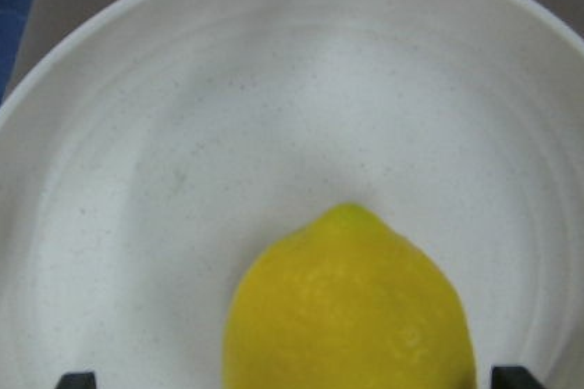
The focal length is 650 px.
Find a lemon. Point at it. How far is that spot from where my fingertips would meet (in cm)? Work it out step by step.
Where the fingertips would meet: at (289, 384), depth ≈ 16.0 cm
Lemon: at (348, 356), depth ≈ 13.8 cm
Forward = object depth − fingertip depth = 13.8 − 16.0 = -2.2 cm
Right of the fingertips ≈ 1.1 cm
Down from the fingertips ≈ -1.4 cm
Distance = √(forward² + right² + down²) = √((-2.2)² + 1.1² + (-1.4)²) = 2.8 cm
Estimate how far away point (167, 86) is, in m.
0.175
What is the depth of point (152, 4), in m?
0.155
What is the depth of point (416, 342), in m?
0.138
